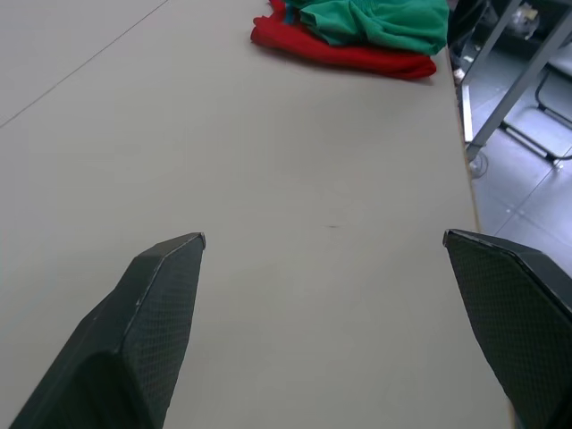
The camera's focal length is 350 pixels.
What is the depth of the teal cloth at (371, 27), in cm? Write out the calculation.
Actual span ≈ 17.1 cm
Opposite edges: (307, 27), (447, 27)
Span in the image = 447 - 307 = 140 px
Depth = focal length × actual span / span in the image = 350 × 17.1 / 140 = 42.8 cm
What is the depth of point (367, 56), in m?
0.409
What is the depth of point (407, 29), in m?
0.414
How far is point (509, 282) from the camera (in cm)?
7.2
